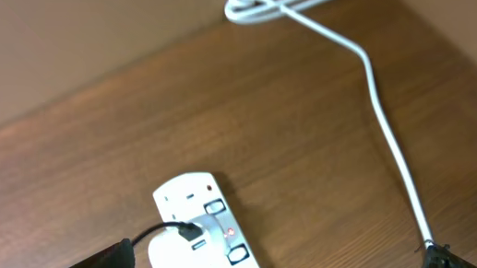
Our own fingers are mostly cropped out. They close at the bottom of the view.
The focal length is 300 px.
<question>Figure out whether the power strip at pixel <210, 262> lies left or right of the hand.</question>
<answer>left</answer>
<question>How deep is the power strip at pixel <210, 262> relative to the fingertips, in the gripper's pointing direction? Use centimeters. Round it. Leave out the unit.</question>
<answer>13</answer>
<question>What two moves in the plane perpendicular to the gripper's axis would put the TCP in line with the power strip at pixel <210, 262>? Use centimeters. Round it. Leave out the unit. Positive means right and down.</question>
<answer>[-6, 13]</answer>
